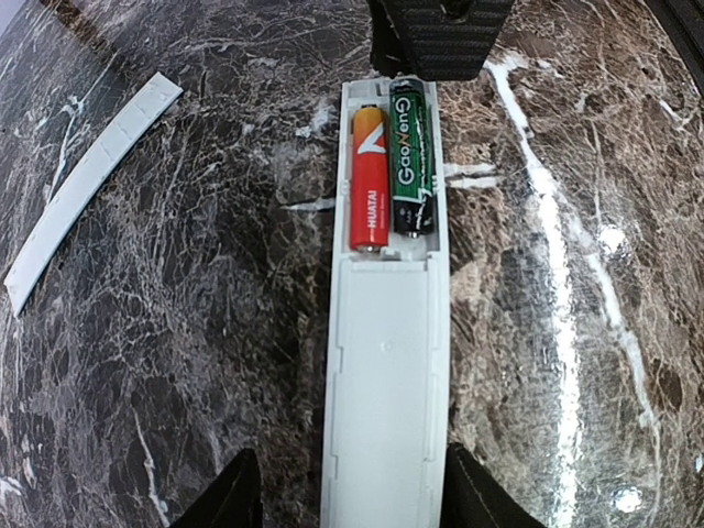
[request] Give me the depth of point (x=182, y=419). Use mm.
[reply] 116
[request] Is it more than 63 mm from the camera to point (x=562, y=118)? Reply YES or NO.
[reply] YES.
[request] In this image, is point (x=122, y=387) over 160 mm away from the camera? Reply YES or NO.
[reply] NO.
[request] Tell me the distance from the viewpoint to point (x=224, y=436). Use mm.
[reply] 111
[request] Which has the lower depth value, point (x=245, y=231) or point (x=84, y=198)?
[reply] point (x=245, y=231)
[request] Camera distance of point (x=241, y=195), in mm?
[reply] 133
